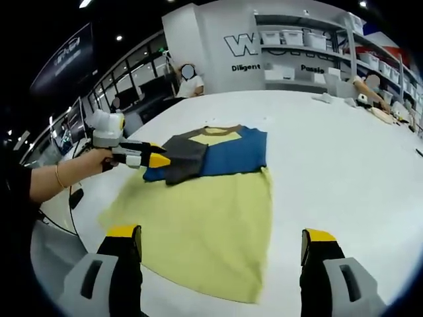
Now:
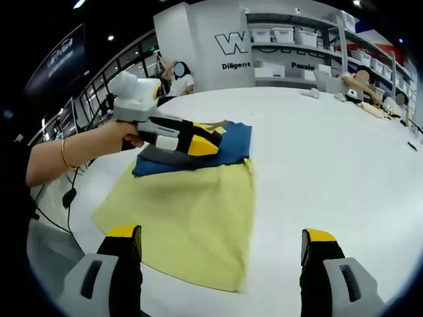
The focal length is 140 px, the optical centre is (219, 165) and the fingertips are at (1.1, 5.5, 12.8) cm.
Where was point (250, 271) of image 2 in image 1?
[267, 282]
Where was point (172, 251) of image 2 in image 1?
[184, 261]
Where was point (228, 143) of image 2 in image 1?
[243, 150]
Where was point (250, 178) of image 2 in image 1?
[267, 188]
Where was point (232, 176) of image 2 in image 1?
[248, 185]
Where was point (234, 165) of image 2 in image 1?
[250, 174]
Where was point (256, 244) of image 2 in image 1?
[274, 254]
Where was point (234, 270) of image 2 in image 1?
[250, 281]
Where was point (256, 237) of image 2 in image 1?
[273, 247]
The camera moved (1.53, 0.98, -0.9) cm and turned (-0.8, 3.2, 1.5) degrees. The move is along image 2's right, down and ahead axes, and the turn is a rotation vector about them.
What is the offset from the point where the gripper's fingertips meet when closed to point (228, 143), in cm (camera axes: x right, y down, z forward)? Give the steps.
Match in image 1: (243, 150)
Lens distortion: small
Without the rotation = (243, 150) rotated by (0.8, -3.2, -1.5) degrees = (235, 148)
Shift in x = 235 - 228 = 7 px, too small to triangulate
Estimated depth: about 34.4 cm
Right of the camera = (x - centre x) * depth / focal length = (228 - 219) * 34.4 / 140 = 2.2 cm
Down from the camera = (y - centre y) * depth / focal length = (143 - 165) * 34.4 / 140 = -5.4 cm
Offset = (right, down, depth) - fingertips = (2.2, -5.4, 34.4) - (1.1, 5.5, 12.8) = (1.1, -10.9, 21.6) cm
Would the fingertips close on that exact spot? no
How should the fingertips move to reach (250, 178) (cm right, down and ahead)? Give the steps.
Match in image 1: (267, 188)
Lens distortion: small
Without the rotation = (267, 188) rotated by (0.8, -3.2, -1.5) degrees = (259, 184)
Shift in x = 259 - 250 = 9 px, too small to triangulate
Estimated depth: about 25.3 cm
Right of the camera: about 5.7 cm
Down from the camera: about 2.5 cm
Offset = (right, down, depth) - fingertips = (5.7, 2.5, 25.3) - (1.1, 5.5, 12.8) = (4.6, -3.0, 12.5) cm
Would the fingertips close on that exact spot? no
